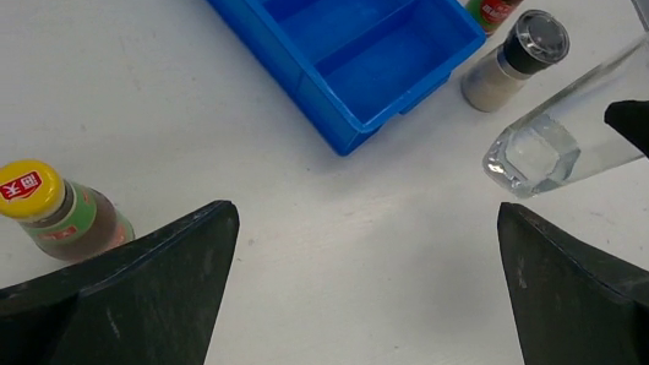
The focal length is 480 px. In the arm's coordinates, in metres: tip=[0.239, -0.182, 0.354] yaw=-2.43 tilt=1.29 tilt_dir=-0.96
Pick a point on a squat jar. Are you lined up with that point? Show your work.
Squat jar: pixel (517, 61)
Spot straight below the gripper: (258, 304)
Error right in the image ≈ 0.230 m
Error up in the image ≈ 0.242 m
Image right, in the arm's axes = (cos(yaw), sin(yaw)) = (cos(-2.43), sin(-2.43)) = (-0.757, -0.653)
Image up, in the arm's axes = (-sin(yaw), cos(yaw)) = (0.653, -0.757)
Move = error right × image right + error up × image up = 0.230 × (-0.757, -0.653) + 0.242 × (0.653, -0.757) = (-0.016, -0.333) m
Target = tip + move = (0.239, -0.182) + (-0.016, -0.333) = (0.223, -0.515) m
Length of the move = √((-0.016)² + (-0.333)²) = 0.333 m
Lined up (within 0.02 m)? 0.333 ≥ 0.02, so no
